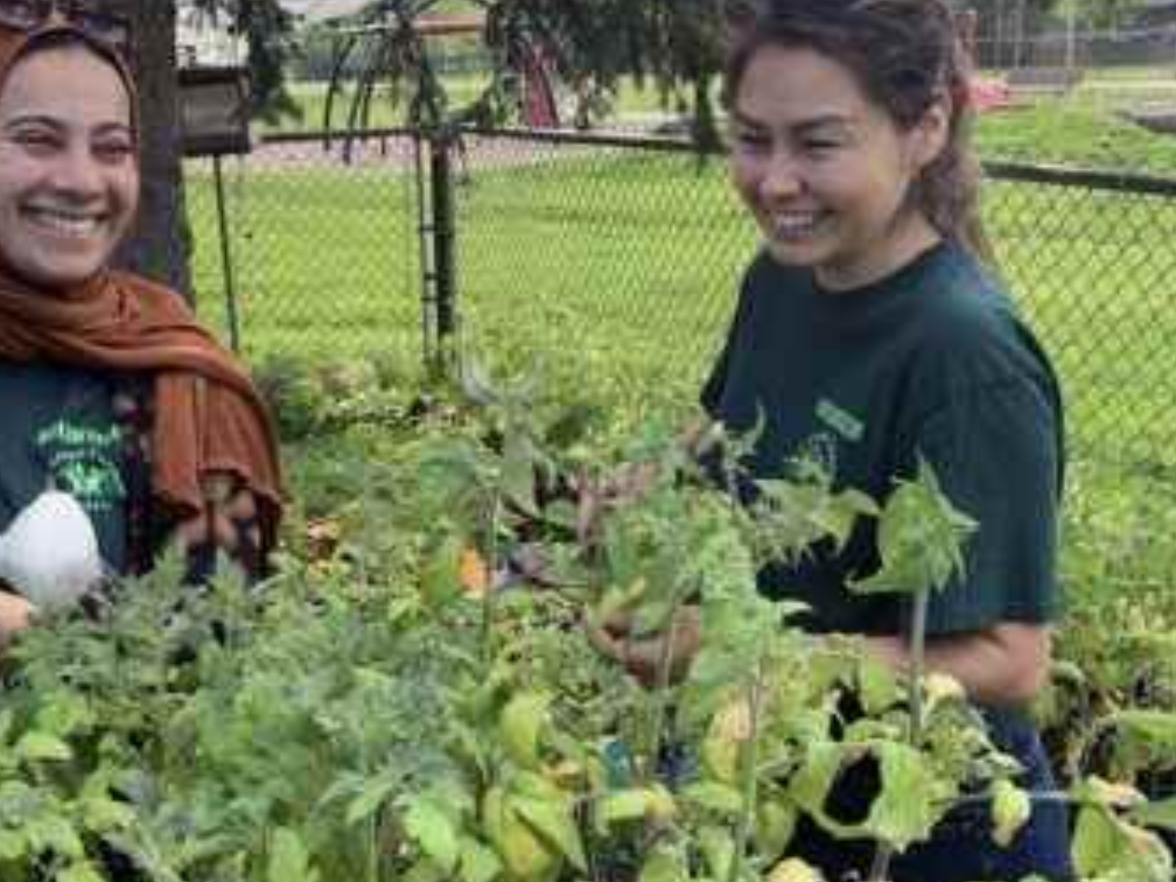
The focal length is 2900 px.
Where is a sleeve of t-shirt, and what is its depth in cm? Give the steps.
Location: (999, 502)
Opposite edges: (999, 383), (999, 621)
Size in the image = 621 − 383 = 238 px
Real size ≈ 18.4 cm
Distance from the camera = focal length × real size ÷ size in the image = 2900 × 18.4 ÷ 238 = 224.2 cm
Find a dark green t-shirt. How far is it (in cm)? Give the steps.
Location: (901, 418)
Opposite edges: (764, 257), (1048, 621)
Size in the image = √((1048 − 764)² + (621 − 257)²) = 462 px
Real size ≈ 36.7 cm
Distance from the camera = focal length × real size ÷ size in the image = 2900 × 36.7 ÷ 462 = 230.4 cm
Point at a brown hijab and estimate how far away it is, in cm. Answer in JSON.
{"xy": [78, 313], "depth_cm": 243.0}
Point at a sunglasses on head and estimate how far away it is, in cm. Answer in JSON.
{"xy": [43, 8], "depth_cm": 245.2}
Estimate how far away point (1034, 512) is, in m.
2.248
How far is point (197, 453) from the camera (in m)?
2.418
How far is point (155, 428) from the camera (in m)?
2.426
